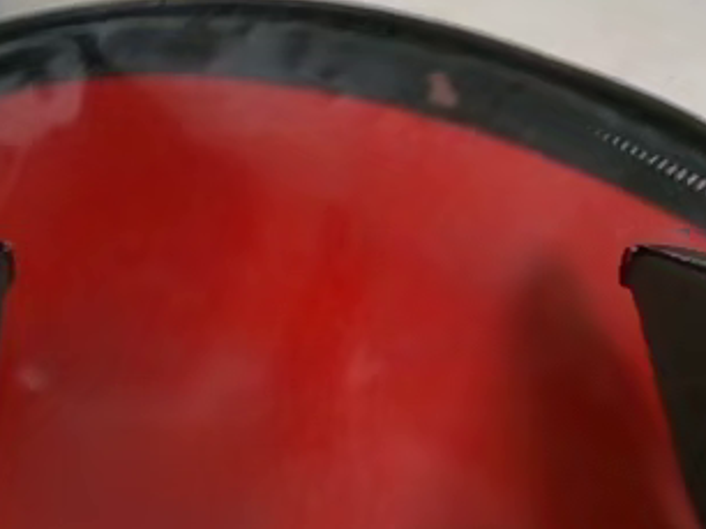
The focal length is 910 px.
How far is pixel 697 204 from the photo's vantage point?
0.120 meters

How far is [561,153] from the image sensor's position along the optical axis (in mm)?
125

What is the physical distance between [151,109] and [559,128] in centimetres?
6.0

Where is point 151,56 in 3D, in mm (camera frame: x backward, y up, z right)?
(-141, 33, -32)

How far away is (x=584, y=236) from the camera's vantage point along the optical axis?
120 mm

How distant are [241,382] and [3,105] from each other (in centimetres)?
6.1

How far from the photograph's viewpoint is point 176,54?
5.54 inches

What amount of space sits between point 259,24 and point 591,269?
6.4 cm

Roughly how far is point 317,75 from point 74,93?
0.124 feet

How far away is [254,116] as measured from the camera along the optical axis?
0.134 meters

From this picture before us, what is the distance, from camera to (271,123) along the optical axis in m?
0.133

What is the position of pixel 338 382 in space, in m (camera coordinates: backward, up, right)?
(-0.113, -0.014, -0.002)

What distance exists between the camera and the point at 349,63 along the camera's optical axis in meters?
0.138

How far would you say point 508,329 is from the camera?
11.6cm

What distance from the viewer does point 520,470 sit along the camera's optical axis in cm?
10.5

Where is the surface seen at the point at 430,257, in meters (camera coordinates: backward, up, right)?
(-0.121, 0.001, 0.010)

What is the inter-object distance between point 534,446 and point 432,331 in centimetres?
1.9

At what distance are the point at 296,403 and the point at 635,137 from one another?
5.7 centimetres
